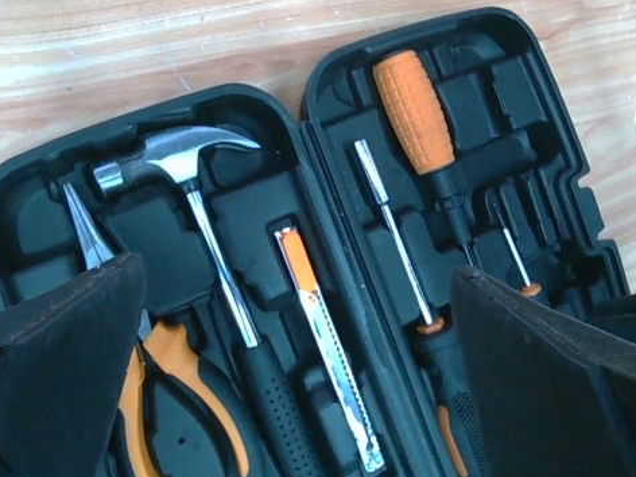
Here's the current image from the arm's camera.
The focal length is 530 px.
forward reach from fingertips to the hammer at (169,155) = 3.3 inches
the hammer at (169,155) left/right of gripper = left
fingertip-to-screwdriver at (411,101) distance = 5.8 inches
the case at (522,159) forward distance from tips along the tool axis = 5.4 inches
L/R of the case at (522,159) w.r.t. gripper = right
